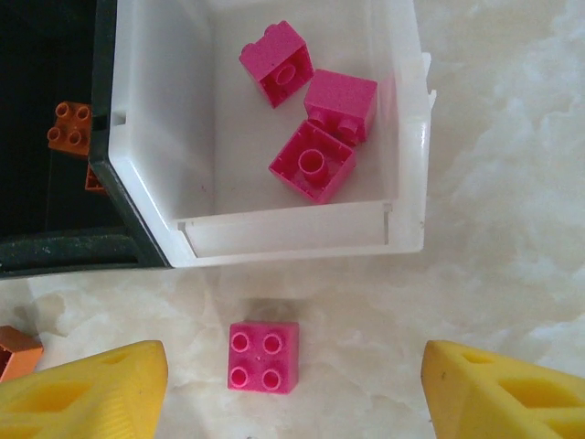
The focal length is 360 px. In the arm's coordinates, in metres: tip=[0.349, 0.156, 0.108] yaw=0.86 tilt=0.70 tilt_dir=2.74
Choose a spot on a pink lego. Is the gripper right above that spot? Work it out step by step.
Pink lego: pixel (277, 61)
Going straight down, the gripper lands at: (340, 329)
Gap right in the picture ~ -0.024 m
Gap up in the picture ~ 0.135 m
Picture right, in the arm's axes = (cos(yaw), sin(yaw)) = (cos(0.86), sin(0.86)) = (0.652, 0.758)
Picture up, in the arm's axes = (-sin(yaw), cos(yaw)) = (-0.758, 0.652)
Move = gap right * picture right + gap up * picture up = -0.024 * (0.652, 0.758) + 0.135 * (-0.758, 0.652) = (-0.118, 0.070) m
Goal = tip + move = (0.349, 0.156) + (-0.118, 0.070) = (0.231, 0.226) m
Distance to move = sqrt((-0.118)**2 + 0.070**2) = 0.137 m
Lined up (within 0.02 m)? 0.137 >= 0.02, so no
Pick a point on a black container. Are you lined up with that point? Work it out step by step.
Black container: pixel (78, 68)
Going straight down, the gripper lands at: (340, 329)
Gap right in the picture ~ -0.179 m
Gap up in the picture ~ 0.176 m
Picture right, in the arm's axes = (cos(yaw), sin(yaw)) = (cos(0.86), sin(0.86)) = (0.652, 0.758)
Picture up, in the arm's axes = (-sin(yaw), cos(yaw)) = (-0.758, 0.652)
Move = gap right * picture right + gap up * picture up = -0.179 * (0.652, 0.758) + 0.176 * (-0.758, 0.652) = (-0.250, -0.021) m
Goal = tip + move = (0.349, 0.156) + (-0.250, -0.021) = (0.099, 0.135) m
Distance to move = sqrt((-0.250)**2 + (-0.021)**2) = 0.251 m
Lined up (within 0.02 m)? 0.251 >= 0.02, so no
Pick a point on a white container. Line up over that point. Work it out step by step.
White container: pixel (196, 134)
Going straight down, the gripper lands at: (340, 329)
Gap right in the picture ~ -0.072 m
Gap up in the picture ~ 0.103 m
Picture right, in the arm's axes = (cos(yaw), sin(yaw)) = (cos(0.86), sin(0.86)) = (0.652, 0.758)
Picture up, in the arm's axes = (-sin(yaw), cos(yaw)) = (-0.758, 0.652)
Move = gap right * picture right + gap up * picture up = -0.072 * (0.652, 0.758) + 0.103 * (-0.758, 0.652) = (-0.125, 0.013) m
Goal = tip + move = (0.349, 0.156) + (-0.125, 0.013) = (0.224, 0.169) m
Distance to move = sqrt((-0.125)**2 + 0.013**2) = 0.126 m
Lined up already (within 0.02 m)? 0.126 >= 0.02, so no
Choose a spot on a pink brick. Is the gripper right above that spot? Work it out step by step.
Pink brick: pixel (313, 164)
Going straight down, the gripper lands at: (340, 329)
Gap right in the picture ~ -0.009 m
Gap up in the picture ~ 0.084 m
Picture right, in the arm's axes = (cos(yaw), sin(yaw)) = (cos(0.86), sin(0.86)) = (0.652, 0.758)
Picture up, in the arm's axes = (-sin(yaw), cos(yaw)) = (-0.758, 0.652)
Move = gap right * picture right + gap up * picture up = -0.009 * (0.652, 0.758) + 0.084 * (-0.758, 0.652) = (-0.070, 0.048) m
Goal = tip + move = (0.349, 0.156) + (-0.070, 0.048) = (0.279, 0.204) m
Distance to move = sqrt((-0.070)**2 + 0.048**2) = 0.085 m
Lined up (within 0.02 m)? 0.085 >= 0.02, so no
